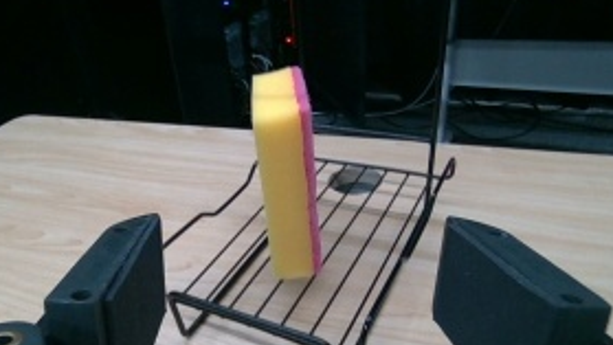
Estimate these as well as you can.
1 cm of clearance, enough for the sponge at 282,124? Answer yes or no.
no
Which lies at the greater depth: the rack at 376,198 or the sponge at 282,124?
the rack
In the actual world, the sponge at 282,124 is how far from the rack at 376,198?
20.3 cm
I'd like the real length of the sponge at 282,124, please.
12.5 cm
